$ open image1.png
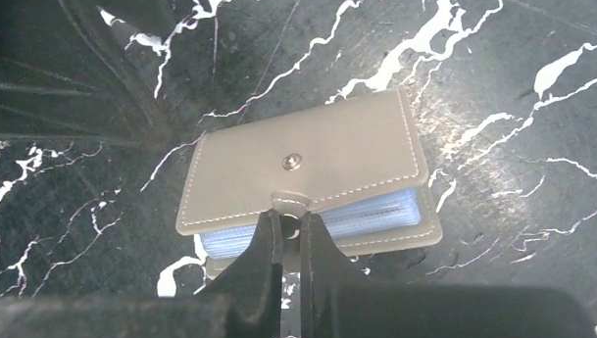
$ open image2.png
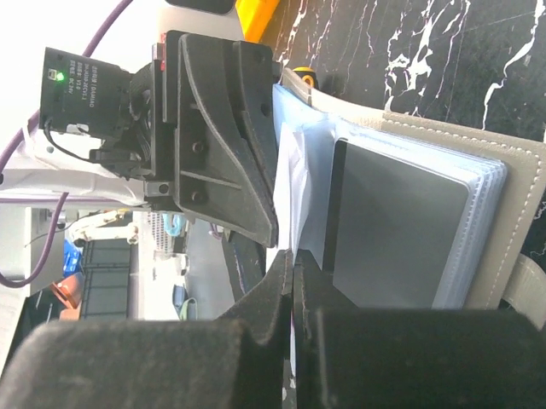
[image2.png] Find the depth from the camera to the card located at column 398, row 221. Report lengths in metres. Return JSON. {"value_m": 0.122}
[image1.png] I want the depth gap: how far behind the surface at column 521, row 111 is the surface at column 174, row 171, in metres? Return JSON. {"value_m": 0.040}
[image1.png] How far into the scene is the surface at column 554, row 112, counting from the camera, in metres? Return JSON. {"value_m": 0.200}
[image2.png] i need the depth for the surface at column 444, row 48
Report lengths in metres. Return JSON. {"value_m": 0.192}
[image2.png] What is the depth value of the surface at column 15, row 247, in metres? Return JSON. {"value_m": 1.089}
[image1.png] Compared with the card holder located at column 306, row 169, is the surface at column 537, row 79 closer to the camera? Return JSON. {"value": false}
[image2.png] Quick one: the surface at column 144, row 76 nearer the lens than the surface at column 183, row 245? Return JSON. {"value": true}
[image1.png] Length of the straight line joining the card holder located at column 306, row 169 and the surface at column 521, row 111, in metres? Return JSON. {"value_m": 0.111}
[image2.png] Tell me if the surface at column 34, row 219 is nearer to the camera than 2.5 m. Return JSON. {"value": true}
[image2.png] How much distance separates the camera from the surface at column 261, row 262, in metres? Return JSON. {"value_m": 0.479}
